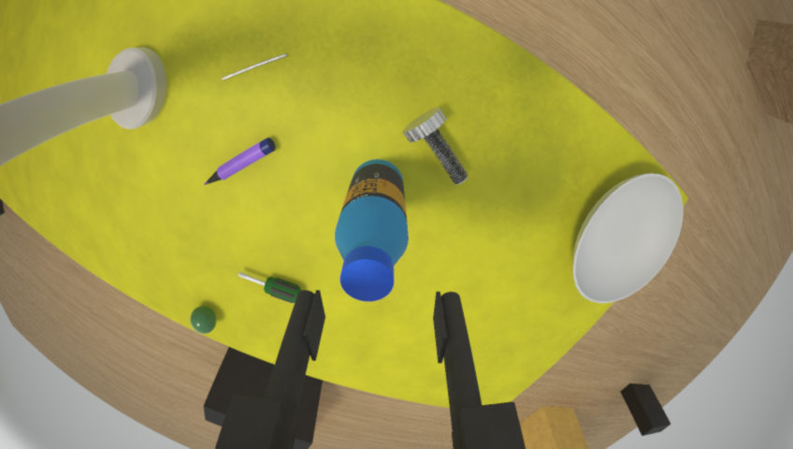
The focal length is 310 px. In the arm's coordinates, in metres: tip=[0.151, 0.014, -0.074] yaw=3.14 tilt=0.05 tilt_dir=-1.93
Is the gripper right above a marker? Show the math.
Marker: at (243, 160)
Spot straight below the gripper: (378, 295)
Offset right in the image ≈ -0.134 m
Offset up in the image ≈ 0.044 m
Image right, in the arm's axes = (cos(yaw), sin(yaw)) = (cos(3.14), sin(3.14)) = (-1.000, 0.002)
Image up, in the arm's axes = (-sin(yaw), cos(yaw)) = (-0.002, -1.000)
Move = offset right * image right + offset up * image up = -0.134 * (-1.000, 0.002) + 0.044 * (-0.002, -1.000) = (0.134, -0.044) m
New position = tip + move = (0.151, 0.014) + (0.134, -0.044) = (0.285, -0.030) m
Length of the move = sqrt(0.134^2 + (-0.044)^2) = 0.141 m
Lined up (within 0.02 m)? 0.141 >= 0.02, so no
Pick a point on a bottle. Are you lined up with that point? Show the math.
Bottle: at (372, 230)
Spot straight below the gripper: (378, 295)
Offset right in the image ≈ -0.004 m
Offset up in the image ≈ 0.027 m
Image right, in the arm's axes = (cos(yaw), sin(yaw)) = (cos(3.14), sin(3.14)) = (-1.000, 0.002)
Image up, in the arm's axes = (-sin(yaw), cos(yaw)) = (-0.002, -1.000)
Move = offset right * image right + offset up * image up = -0.004 * (-1.000, 0.002) + 0.027 * (-0.002, -1.000) = (0.004, -0.027) m
New position = tip + move = (0.151, 0.014) + (0.004, -0.027) = (0.155, -0.013) m
Length of the move = sqrt(0.004^2 + (-0.027)^2) = 0.027 m
Lined up (within 0.02 m)? 0.027 >= 0.02, so no
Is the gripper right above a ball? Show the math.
Ball: at (203, 319)
Spot straight below the gripper: (378, 295)
Offset right in the image ≈ -0.248 m
Offset up in the image ≈ -0.161 m
Image right, in the arm's axes = (cos(yaw), sin(yaw)) = (cos(3.14), sin(3.14)) = (-1.000, 0.002)
Image up, in the arm's axes = (-sin(yaw), cos(yaw)) = (-0.002, -1.000)
Move = offset right * image right + offset up * image up = -0.248 * (-1.000, 0.002) + (-0.161) * (-0.002, -1.000) = (0.248, 0.161) m
New position = tip + move = (0.151, 0.014) + (0.248, 0.161) = (0.399, 0.175) m
Length of the move = sqrt(0.248^2 + 0.161^2) = 0.296 m
Lined up (within 0.02 m)? 0.296 >= 0.02, so no
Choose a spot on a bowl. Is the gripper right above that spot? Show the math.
Bowl: at (627, 238)
Spot straight below the gripper: (378, 295)
Offset right in the image ≈ 0.315 m
Offset up in the image ≈ -0.055 m, after correcting for the viewing angle (in raw pixels, the point is above the landing spot)
Image right, in the arm's axes = (cos(yaw), sin(yaw)) = (cos(3.14), sin(3.14)) = (-1.000, 0.002)
Image up, in the arm's axes = (-sin(yaw), cos(yaw)) = (-0.002, -1.000)
Move = offset right * image right + offset up * image up = 0.315 * (-1.000, 0.002) + (-0.055) * (-0.002, -1.000) = (-0.315, 0.056) m
New position = tip + move = (0.151, 0.014) + (-0.315, 0.056) = (-0.164, 0.070) m
Length of the move = sqrt((-0.315)^2 + 0.056^2) = 0.320 m
Lined up (within 0.02 m)? 0.320 >= 0.02, so no
